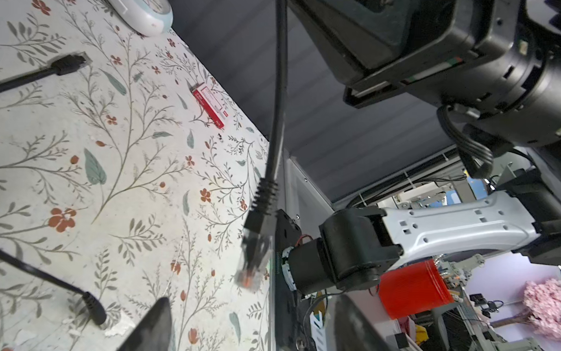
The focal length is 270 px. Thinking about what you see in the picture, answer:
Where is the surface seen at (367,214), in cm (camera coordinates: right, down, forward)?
(10.8, 4.5, 36.9)

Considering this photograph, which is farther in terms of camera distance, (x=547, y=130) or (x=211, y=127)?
(x=211, y=127)

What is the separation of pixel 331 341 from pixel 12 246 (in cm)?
42.7

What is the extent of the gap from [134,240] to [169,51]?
11.71 inches

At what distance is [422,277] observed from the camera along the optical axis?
0.736 meters

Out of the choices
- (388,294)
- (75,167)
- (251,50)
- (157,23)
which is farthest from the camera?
(388,294)

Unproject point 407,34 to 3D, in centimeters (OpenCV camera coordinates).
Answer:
(6.0, -6.3, 13.3)

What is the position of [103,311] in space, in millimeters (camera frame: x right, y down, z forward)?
(-119, 85, 178)

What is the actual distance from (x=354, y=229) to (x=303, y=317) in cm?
13.4

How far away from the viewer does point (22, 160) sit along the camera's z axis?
17.7 centimetres

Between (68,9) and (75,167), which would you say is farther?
(68,9)

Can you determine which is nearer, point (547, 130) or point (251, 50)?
point (547, 130)

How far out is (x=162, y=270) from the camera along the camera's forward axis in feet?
0.798

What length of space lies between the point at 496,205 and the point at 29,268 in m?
0.512

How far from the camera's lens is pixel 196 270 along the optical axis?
27.7 centimetres

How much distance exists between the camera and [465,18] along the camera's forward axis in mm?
115

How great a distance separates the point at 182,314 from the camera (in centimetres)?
24.3

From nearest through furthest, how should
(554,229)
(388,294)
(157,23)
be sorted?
1. (157,23)
2. (554,229)
3. (388,294)

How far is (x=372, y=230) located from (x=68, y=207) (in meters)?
0.324

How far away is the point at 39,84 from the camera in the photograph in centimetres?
20.8

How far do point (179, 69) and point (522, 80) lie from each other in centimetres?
39.6

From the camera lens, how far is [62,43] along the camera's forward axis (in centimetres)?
24.2

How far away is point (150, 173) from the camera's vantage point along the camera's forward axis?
27.4 cm
